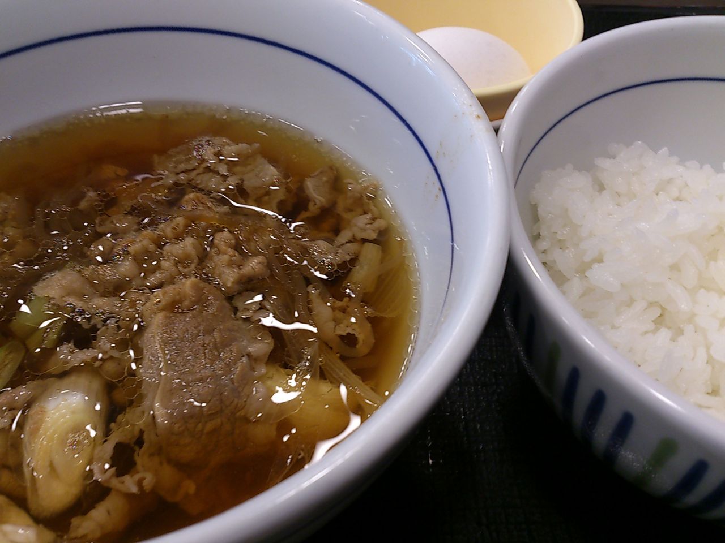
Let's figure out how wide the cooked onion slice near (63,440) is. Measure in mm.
18 mm
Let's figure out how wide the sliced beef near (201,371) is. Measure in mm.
31 mm
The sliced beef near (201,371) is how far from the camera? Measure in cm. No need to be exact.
23 cm
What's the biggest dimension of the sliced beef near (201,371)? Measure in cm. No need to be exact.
5 cm
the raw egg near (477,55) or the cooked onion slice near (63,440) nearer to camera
The cooked onion slice
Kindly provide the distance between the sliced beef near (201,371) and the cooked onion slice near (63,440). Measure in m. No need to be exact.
0.04 m
